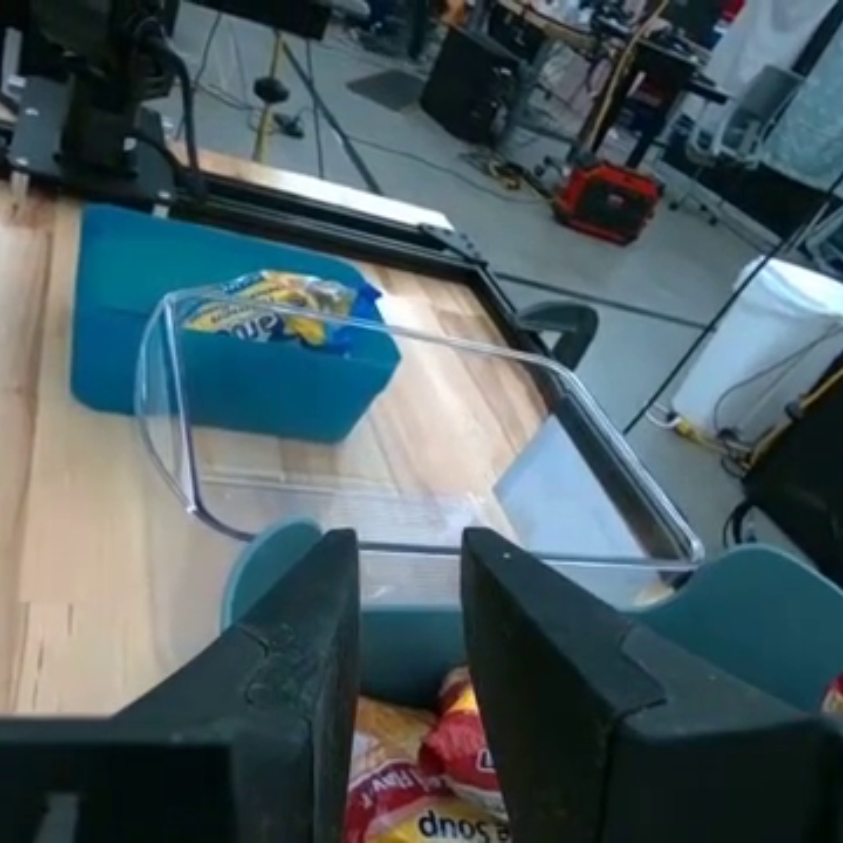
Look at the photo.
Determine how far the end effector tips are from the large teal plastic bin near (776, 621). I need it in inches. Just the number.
11.1
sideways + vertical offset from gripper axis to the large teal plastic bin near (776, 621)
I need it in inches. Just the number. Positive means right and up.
(6.8, -5.4)
